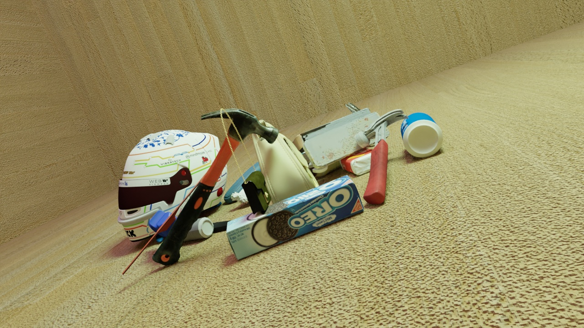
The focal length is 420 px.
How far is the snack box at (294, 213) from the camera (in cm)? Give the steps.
Edges: (229, 242), (357, 192)
Real size parallel to the image plane ≈ 23.1 cm
Size in pixels = sqrt((357 - 229)^2 + (242 - 192)^2) = 137 px
Distance from the camera = focal length * real size / size in pixels = 420 * 23.1 / 137 = 70.8 cm
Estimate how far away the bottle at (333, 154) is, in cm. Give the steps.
Edges: (306, 149), (359, 149)
Real size parallel to the image plane ≈ 13.6 cm
Size in pixels = 359 - 306 = 53 px
Distance from the camera = focal length * real size / size in pixels = 420 * 13.6 / 53 = 107.8 cm
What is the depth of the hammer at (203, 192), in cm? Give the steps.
Edges: (263, 123), (152, 259)
Real size parallel to the image plane ≈ 32.2 cm
Size in pixels = sqrt((263 - 152)^2 + (259 - 123)^2) = 176 px
Distance from the camera = focal length * real size / size in pixels = 420 * 32.2 / 176 = 76.8 cm
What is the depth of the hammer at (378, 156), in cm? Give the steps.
Edges: (396, 109), (371, 204)
Real size parallel to the image plane ≈ 19.2 cm
Size in pixels = sqrt((396 - 371)^2 + (204 - 109)^2) = 98 px
Distance from the camera = focal length * real size / size in pixels = 420 * 19.2 / 98 = 82.3 cm
